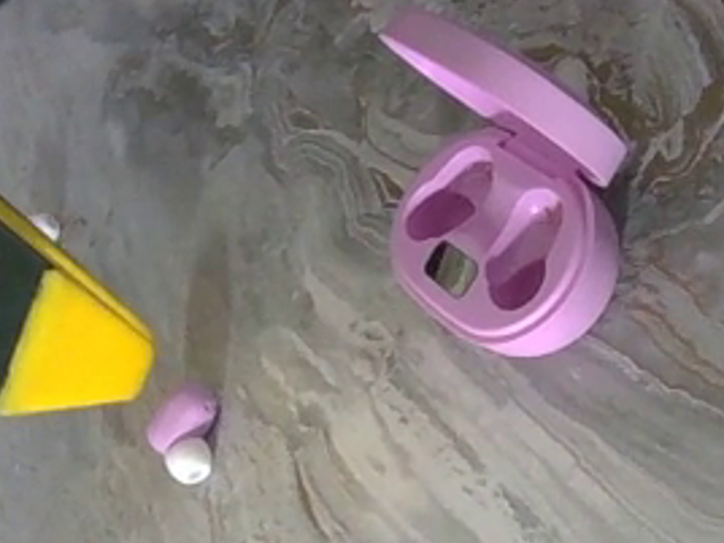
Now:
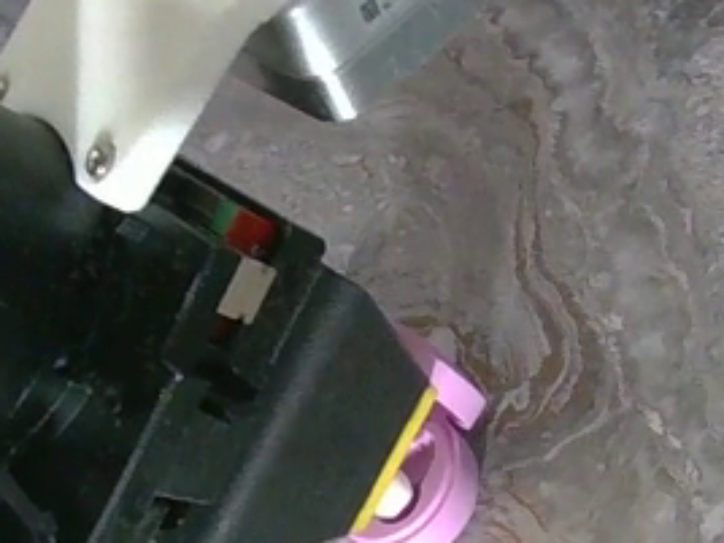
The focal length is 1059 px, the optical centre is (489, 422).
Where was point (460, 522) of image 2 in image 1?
[597, 306]
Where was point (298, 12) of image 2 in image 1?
moved
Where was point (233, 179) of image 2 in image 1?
out of view
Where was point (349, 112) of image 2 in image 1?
moved
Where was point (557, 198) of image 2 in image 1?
out of view
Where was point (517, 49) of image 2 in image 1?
out of view
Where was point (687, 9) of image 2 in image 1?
out of view
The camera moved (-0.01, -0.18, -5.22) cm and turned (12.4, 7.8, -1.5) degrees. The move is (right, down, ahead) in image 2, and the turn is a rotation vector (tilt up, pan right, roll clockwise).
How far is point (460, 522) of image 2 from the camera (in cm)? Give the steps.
Match in image 1: (597, 306)
Lens distortion: small
With the camera's turn undone = (597, 306) rotated by (-12.4, -7.8, 1.5) degrees = (452, 537)
Disparity in y = 537 - 522 = 15 px
Pixels from centre = 537 - 422 = 115 px
Depth = (focal length * move down - pixels from centre * move ahead) / disparity = (1059 * (-0.18) - 115 * (-5.22)) / 15 = (-190.62 - (-600.3)) / 15 = 409.68 / 15 = 27.3 cm
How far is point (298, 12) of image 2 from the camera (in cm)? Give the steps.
Match in image 1: it moved, so can't triangulate
Depth by eye: about 15.8 cm
